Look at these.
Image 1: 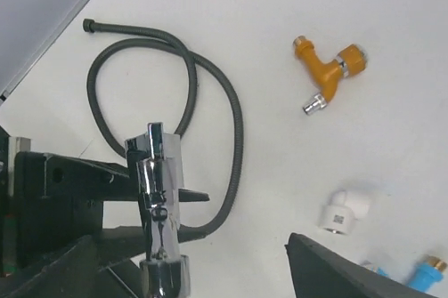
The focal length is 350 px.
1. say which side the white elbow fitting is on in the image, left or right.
Right.
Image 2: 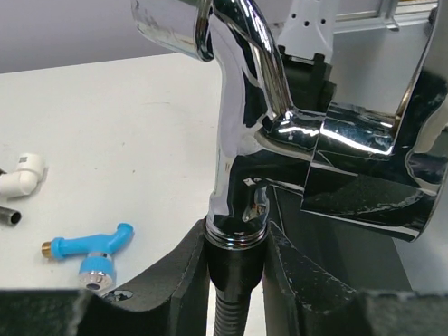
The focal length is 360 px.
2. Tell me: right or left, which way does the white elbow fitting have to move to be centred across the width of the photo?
Right.
